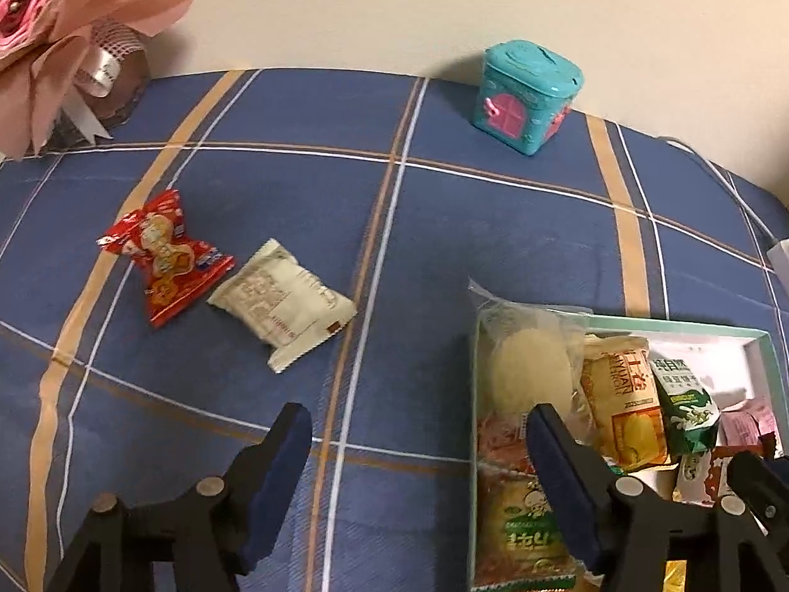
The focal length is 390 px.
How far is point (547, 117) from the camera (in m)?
0.288
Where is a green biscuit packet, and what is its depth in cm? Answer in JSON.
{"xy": [683, 404], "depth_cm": 18.8}
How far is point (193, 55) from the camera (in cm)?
34.4
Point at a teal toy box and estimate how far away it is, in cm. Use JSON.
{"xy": [525, 95], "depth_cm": 27.6}
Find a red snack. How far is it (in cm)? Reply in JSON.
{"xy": [163, 256], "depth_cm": 20.7}
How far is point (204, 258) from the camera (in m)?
0.238
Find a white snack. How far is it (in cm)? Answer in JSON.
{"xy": [286, 309], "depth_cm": 22.1}
